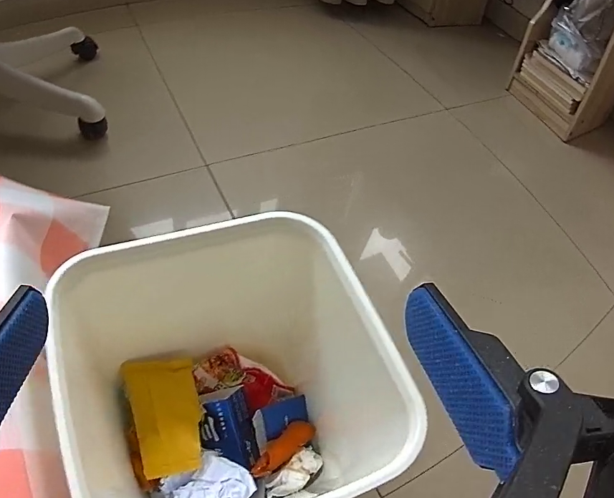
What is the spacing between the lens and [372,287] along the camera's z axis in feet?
2.18

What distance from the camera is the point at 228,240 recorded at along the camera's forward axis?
1.147 feet

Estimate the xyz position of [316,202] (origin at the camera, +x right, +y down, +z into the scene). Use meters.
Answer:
(0.016, -0.077, 0.745)

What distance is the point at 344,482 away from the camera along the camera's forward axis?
381mm

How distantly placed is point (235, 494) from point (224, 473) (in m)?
0.03

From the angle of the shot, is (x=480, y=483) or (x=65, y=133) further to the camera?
(x=65, y=133)

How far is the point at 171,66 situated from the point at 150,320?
74.4cm

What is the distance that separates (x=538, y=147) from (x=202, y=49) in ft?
2.86

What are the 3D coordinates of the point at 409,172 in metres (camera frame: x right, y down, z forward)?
(0.201, -0.142, 0.834)

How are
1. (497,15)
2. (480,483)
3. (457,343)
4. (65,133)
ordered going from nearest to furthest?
(457,343)
(480,483)
(65,133)
(497,15)

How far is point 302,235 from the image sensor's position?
36.1cm

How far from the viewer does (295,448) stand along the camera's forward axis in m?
0.43

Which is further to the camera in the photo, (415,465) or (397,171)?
(397,171)

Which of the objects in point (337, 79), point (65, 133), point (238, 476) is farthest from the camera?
point (337, 79)

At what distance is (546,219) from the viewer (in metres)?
0.82

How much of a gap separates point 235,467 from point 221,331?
0.14 metres

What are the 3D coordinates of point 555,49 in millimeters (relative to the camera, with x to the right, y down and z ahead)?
(681, -475, 944)

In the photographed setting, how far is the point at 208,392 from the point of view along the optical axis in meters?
0.47

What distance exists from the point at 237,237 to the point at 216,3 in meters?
1.10

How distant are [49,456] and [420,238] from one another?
635 millimetres

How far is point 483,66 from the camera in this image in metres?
1.18

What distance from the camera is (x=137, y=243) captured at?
0.32 meters

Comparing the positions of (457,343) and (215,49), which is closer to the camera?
(457,343)
